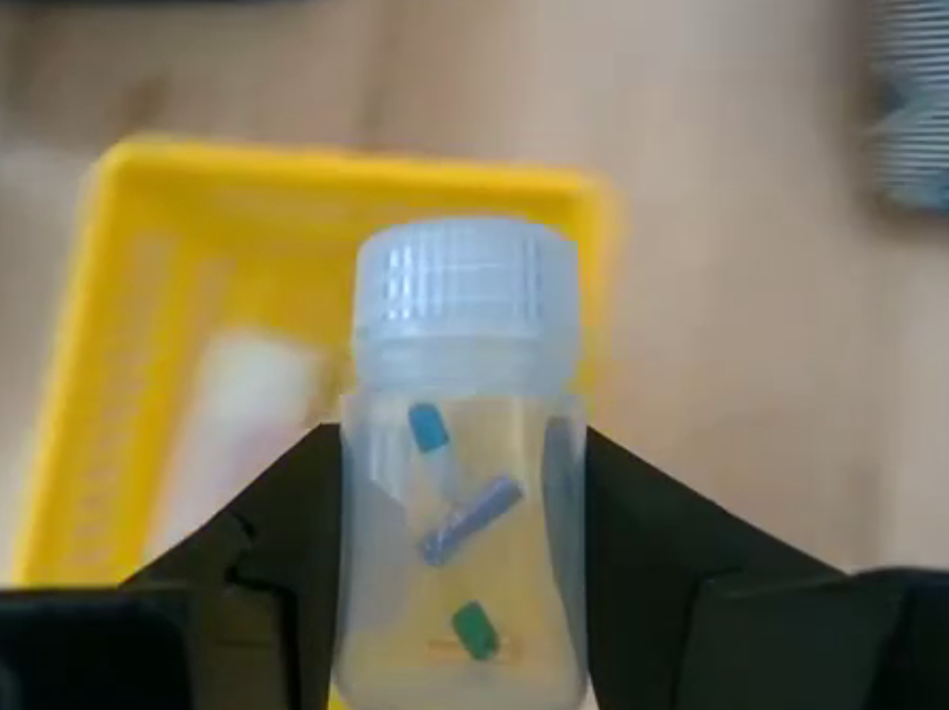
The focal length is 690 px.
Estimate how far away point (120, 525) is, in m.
0.169
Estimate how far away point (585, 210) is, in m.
0.132
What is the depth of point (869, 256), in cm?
16.5
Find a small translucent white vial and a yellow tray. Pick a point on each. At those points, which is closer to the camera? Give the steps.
Small translucent white vial: pixel (461, 644), depth ~ 7.8 cm
Yellow tray: pixel (229, 229), depth ~ 17.6 cm
Depths: 7.8 < 17.6
Closer: small translucent white vial
